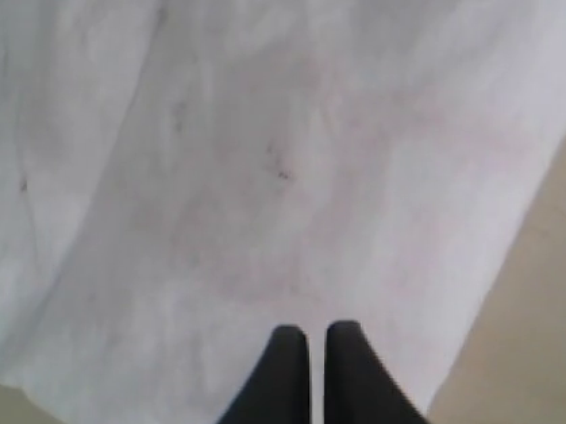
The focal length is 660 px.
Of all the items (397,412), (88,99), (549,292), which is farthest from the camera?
(88,99)

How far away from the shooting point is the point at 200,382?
0.220 m

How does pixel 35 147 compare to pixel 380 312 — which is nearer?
pixel 380 312

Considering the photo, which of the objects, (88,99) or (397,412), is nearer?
(397,412)

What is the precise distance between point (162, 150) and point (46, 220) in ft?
0.177

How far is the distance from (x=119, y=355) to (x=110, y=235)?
0.141 ft

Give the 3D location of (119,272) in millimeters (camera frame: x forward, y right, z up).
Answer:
(238, -57, -21)

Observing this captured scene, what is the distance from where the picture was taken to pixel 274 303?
0.702 ft

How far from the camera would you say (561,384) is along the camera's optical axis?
0.186 meters

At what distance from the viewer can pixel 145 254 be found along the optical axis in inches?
9.27

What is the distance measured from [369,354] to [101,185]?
0.563 ft

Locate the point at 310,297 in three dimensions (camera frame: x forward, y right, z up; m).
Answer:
(0.209, 0.008, -0.027)

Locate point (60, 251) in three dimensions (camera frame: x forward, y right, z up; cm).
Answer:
(25.1, -8.2, -1.5)

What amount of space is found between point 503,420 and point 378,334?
0.139 feet

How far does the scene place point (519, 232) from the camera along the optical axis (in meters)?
0.195

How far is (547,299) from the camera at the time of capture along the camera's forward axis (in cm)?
18.9

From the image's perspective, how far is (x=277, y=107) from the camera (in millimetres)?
220

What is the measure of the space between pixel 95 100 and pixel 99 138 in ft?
0.046

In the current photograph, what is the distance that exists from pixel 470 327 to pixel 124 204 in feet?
0.418

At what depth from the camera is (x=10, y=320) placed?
25.5 cm

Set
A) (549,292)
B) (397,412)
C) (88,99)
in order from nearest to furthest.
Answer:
(397,412) → (549,292) → (88,99)

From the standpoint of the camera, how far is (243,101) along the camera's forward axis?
8.91 inches
